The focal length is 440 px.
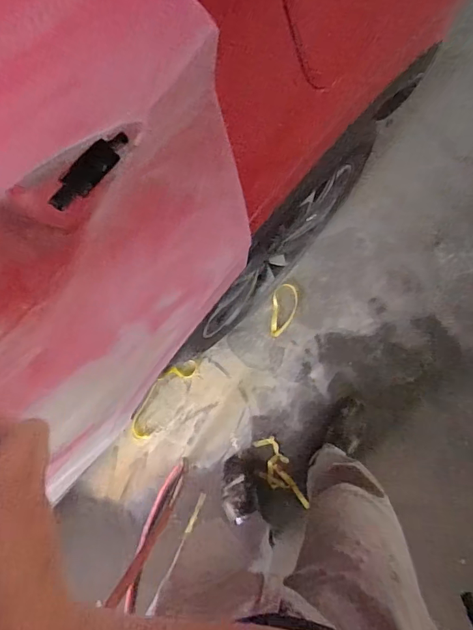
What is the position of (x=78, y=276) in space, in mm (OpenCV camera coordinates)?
(-116, -28, 321)

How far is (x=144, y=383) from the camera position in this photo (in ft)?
1.818

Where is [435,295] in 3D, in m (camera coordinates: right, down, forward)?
(0.579, -0.058, 1.274)

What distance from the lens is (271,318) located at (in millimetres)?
1329

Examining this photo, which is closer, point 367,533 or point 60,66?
point 60,66

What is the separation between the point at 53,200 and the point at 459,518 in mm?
1311

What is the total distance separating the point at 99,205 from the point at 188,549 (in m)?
0.702

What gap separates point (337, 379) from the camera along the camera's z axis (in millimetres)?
1315

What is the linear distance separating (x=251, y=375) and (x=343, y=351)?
287 mm

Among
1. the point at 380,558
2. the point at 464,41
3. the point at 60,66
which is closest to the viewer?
the point at 60,66

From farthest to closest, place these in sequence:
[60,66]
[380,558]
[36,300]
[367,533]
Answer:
[367,533], [380,558], [36,300], [60,66]

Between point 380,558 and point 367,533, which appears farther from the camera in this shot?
point 367,533

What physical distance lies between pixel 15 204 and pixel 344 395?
46.37 inches

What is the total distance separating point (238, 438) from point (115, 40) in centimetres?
116.7

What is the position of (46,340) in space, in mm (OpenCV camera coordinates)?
(-148, 20, 341)

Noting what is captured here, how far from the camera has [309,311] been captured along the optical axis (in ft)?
4.410

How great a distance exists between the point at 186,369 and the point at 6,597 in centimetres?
111.5

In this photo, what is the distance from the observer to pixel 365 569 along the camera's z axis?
543mm

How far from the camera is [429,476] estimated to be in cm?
127.6

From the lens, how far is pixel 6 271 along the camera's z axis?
0.917ft

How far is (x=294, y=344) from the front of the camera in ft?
4.330

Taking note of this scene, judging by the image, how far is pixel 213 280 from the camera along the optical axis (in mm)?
469

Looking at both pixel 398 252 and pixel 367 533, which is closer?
pixel 367 533
